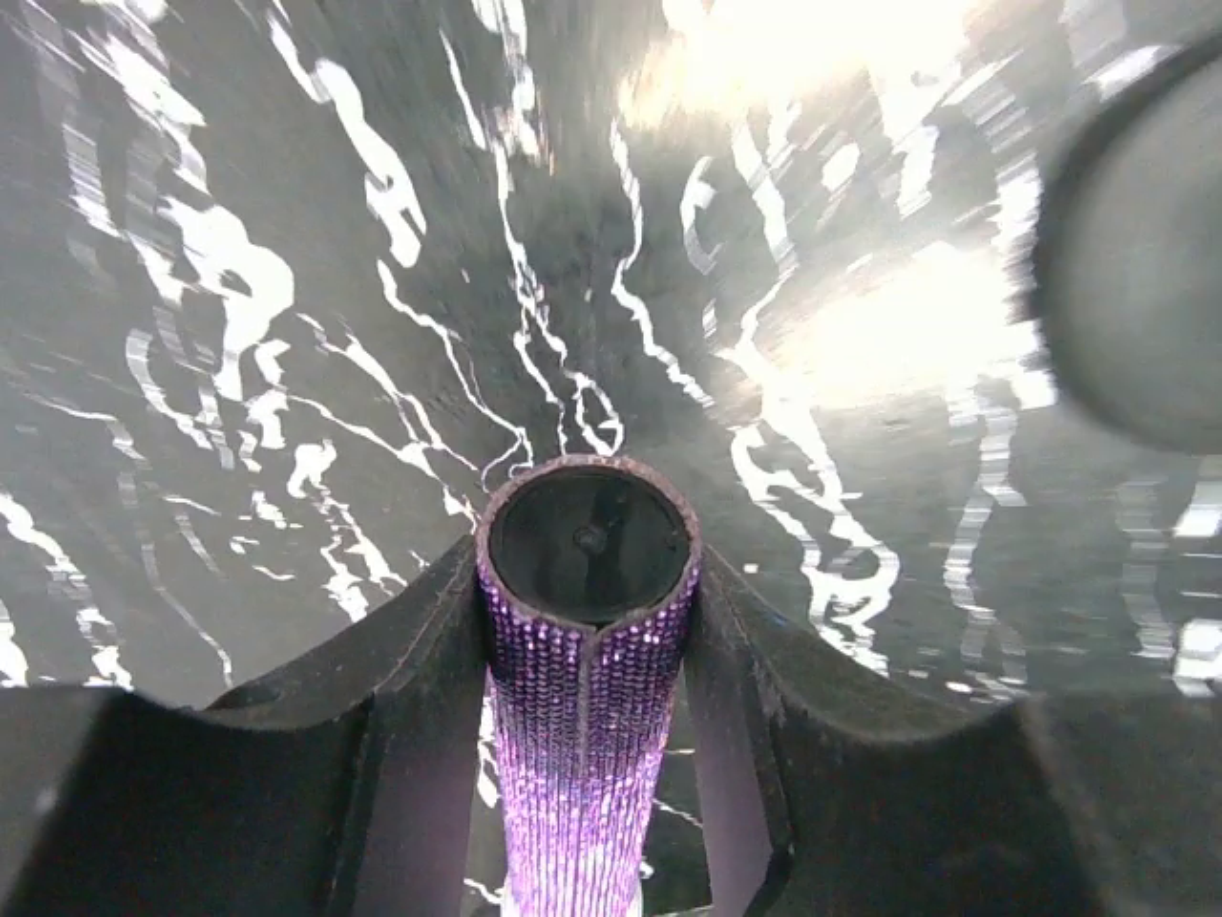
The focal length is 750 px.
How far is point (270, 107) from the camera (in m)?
0.204
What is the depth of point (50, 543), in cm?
26.2
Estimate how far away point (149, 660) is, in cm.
27.9
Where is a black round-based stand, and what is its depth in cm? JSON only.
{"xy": [1127, 258], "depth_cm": 20.0}
